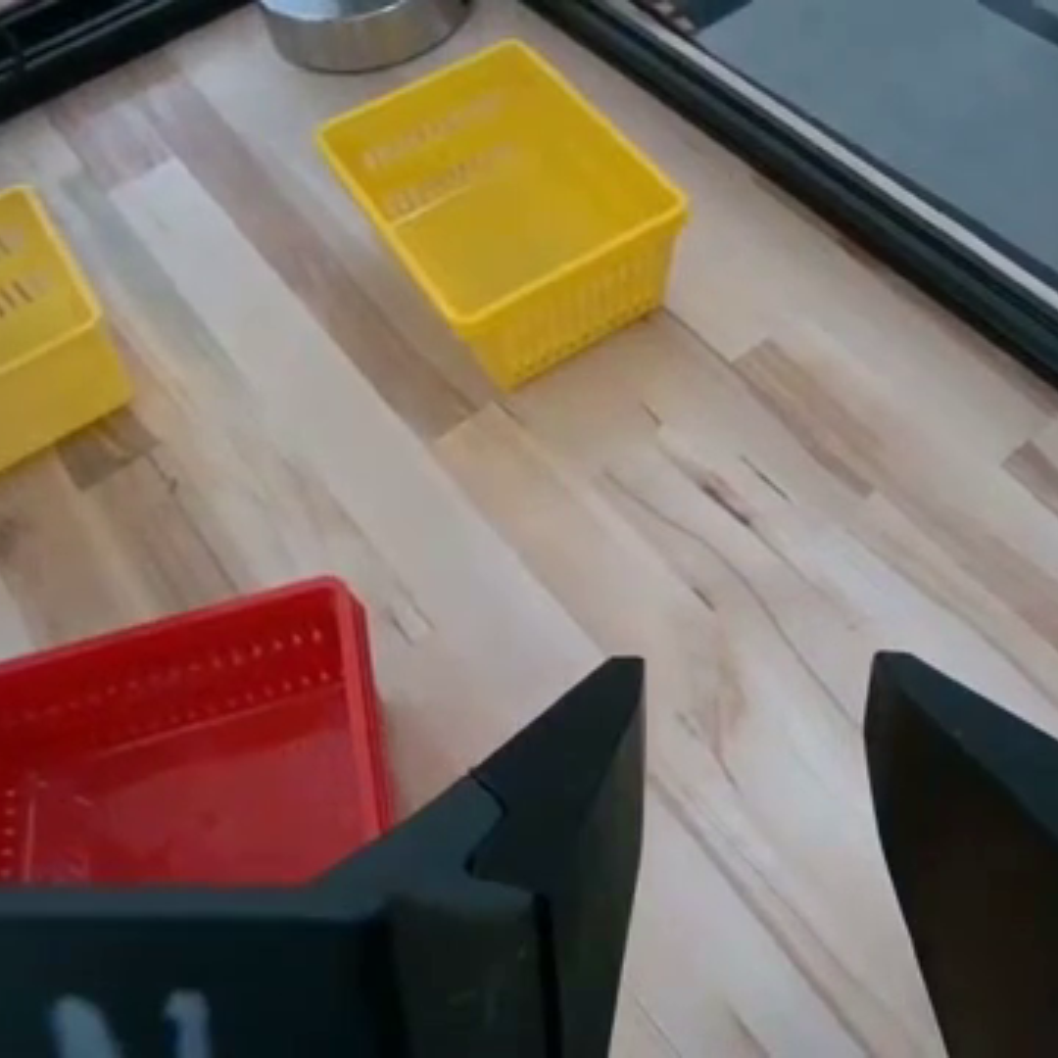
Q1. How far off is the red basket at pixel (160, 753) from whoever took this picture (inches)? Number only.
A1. 13.7

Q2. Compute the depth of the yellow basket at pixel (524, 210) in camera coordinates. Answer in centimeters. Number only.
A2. 48.8

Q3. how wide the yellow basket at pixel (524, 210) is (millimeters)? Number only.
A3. 122

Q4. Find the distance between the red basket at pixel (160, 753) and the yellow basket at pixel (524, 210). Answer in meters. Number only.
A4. 0.304

